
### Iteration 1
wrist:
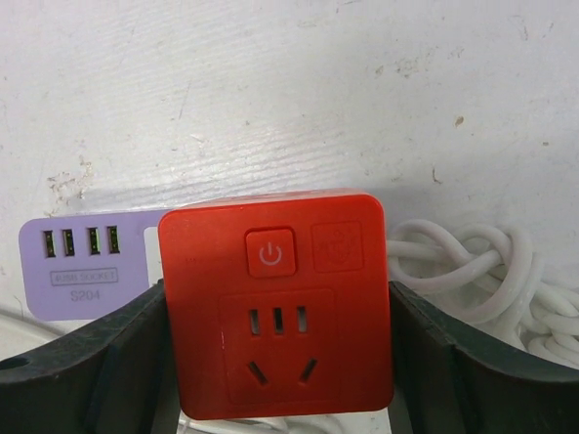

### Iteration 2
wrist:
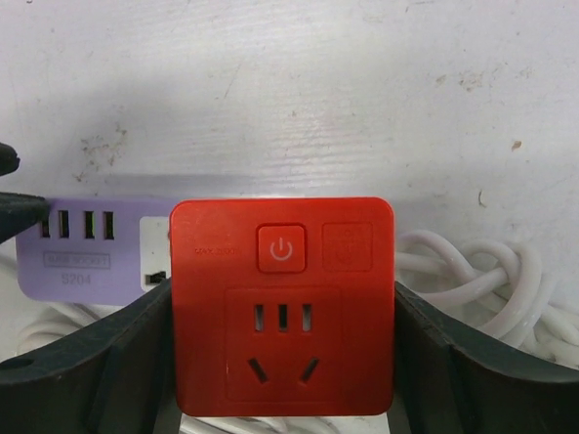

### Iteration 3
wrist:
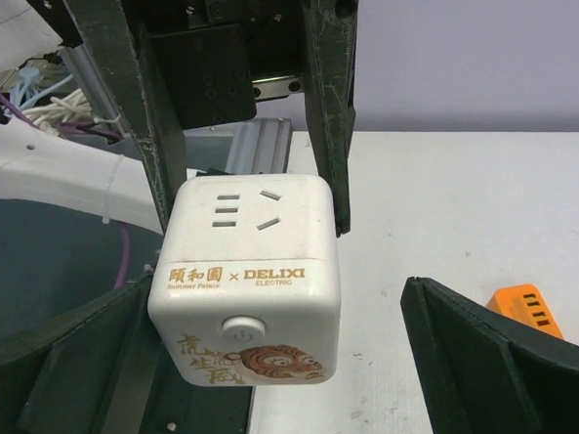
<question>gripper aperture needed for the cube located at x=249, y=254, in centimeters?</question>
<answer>About 5.3cm</answer>
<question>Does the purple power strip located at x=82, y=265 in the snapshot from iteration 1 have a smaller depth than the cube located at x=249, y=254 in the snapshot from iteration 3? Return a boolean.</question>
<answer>False</answer>
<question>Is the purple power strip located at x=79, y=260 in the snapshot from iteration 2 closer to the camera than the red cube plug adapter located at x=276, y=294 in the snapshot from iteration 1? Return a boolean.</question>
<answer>False</answer>
